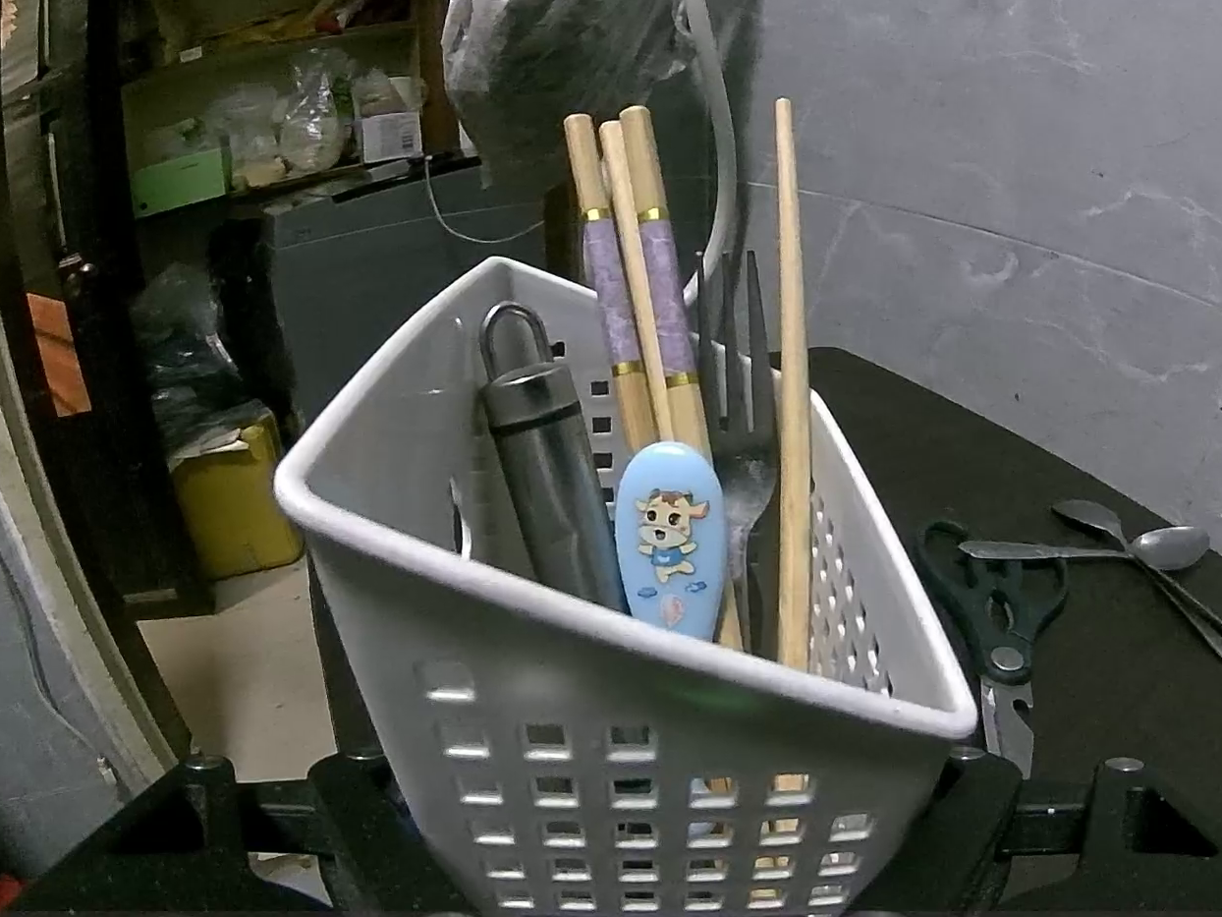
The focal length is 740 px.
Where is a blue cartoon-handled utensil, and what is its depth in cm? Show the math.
Pixel: (671, 544)
Opposite edges: (616, 542), (726, 542)
Size in the image = 726 - 616 = 110 px
Physical size ≈ 2.3 cm
Distance from the camera = focal length × physical size / size in the image = 740 × 2.3 / 110 = 15.5 cm
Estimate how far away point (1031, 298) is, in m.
0.465
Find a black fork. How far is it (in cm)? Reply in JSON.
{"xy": [740, 417], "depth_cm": 17.3}
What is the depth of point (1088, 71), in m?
0.350
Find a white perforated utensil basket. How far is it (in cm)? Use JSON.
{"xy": [617, 751], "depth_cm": 8.5}
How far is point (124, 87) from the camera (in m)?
1.214
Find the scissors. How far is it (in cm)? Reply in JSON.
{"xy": [1000, 613], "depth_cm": 32.8}
